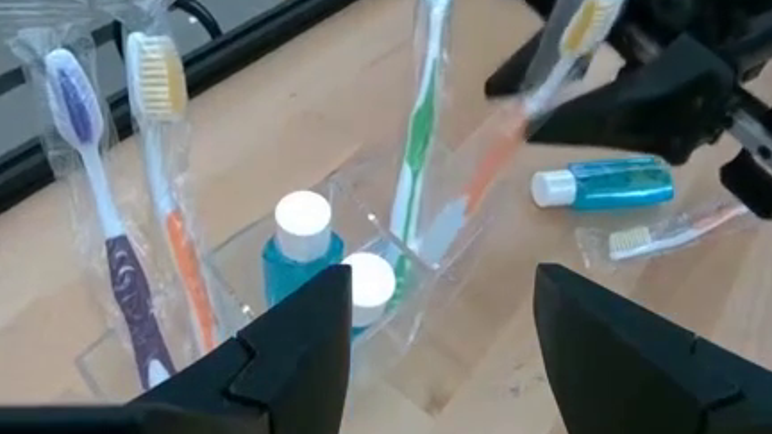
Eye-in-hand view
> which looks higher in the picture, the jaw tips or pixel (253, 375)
the jaw tips
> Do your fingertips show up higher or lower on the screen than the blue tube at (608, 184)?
lower
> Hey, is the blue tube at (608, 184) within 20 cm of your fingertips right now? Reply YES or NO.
NO
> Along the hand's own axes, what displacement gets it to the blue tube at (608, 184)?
right: 12.7 cm, down: 6.9 cm, forward: 24.4 cm
